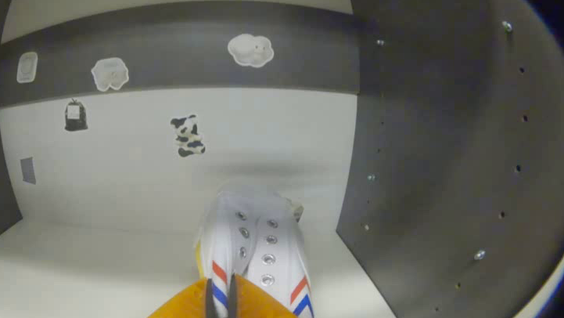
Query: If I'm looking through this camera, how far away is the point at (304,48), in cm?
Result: Roughly 27.1 cm.
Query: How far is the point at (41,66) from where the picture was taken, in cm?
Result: About 19.4 cm.
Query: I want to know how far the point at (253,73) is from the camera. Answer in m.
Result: The point at (253,73) sits about 0.267 m away.
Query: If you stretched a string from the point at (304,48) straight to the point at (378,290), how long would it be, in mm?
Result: 309 mm or so.
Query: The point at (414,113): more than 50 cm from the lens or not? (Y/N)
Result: N
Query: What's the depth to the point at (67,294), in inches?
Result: Approximately 5.3 in.
